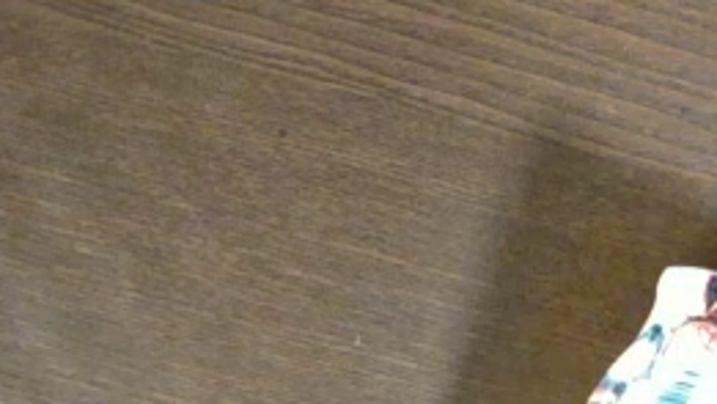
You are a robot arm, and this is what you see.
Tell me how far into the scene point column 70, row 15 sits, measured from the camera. roughly 9.9 inches
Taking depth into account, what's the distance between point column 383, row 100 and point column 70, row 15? roughly 3.7 inches
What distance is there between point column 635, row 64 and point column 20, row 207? roughly 7.2 inches
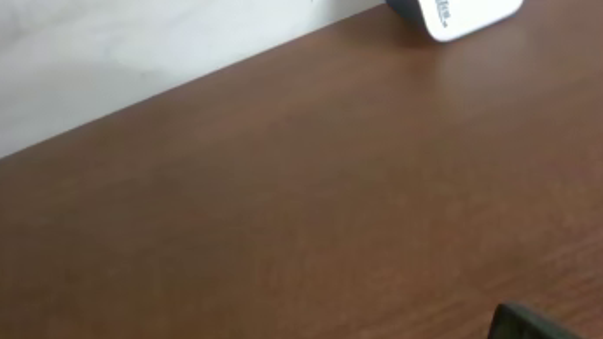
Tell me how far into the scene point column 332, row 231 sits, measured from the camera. roughly 14.3 inches
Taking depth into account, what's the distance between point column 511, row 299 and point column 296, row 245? roughly 4.9 inches
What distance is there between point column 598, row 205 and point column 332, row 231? roughly 5.6 inches
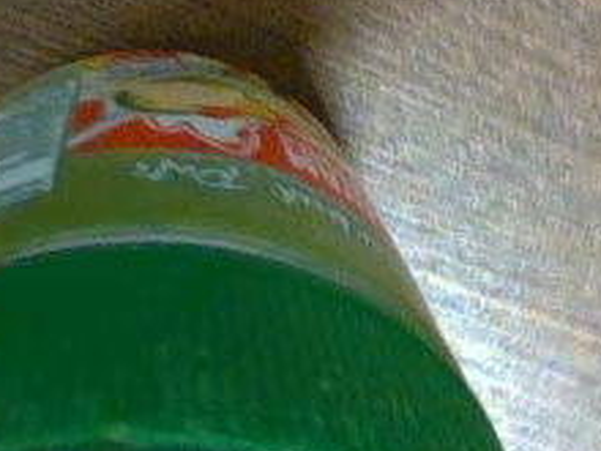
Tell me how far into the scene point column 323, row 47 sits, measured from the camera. roughly 5.1 inches
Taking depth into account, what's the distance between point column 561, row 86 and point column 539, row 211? roughly 0.8 inches
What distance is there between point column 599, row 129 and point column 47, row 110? roughly 3.3 inches
